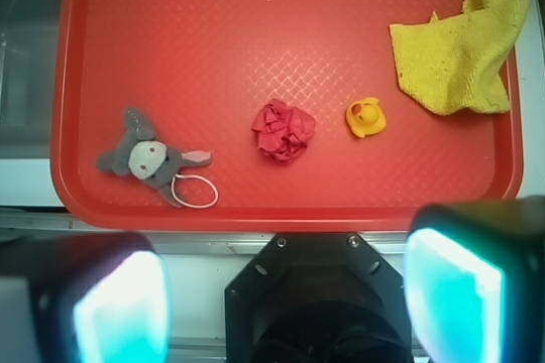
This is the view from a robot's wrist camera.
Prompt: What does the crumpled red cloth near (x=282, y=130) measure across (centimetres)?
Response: I'd put it at 4.8 cm.

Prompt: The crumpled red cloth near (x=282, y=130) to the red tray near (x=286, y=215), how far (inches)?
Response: Looks like 3.1 in.

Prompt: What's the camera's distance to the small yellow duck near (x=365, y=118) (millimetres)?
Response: Looks like 290 mm.

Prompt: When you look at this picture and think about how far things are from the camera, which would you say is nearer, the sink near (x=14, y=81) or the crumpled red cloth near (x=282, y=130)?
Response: The crumpled red cloth is nearer the lens.

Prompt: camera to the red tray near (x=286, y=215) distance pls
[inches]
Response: Approximately 11.5 in.

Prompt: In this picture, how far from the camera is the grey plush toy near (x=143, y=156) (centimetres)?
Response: 28.1 cm.

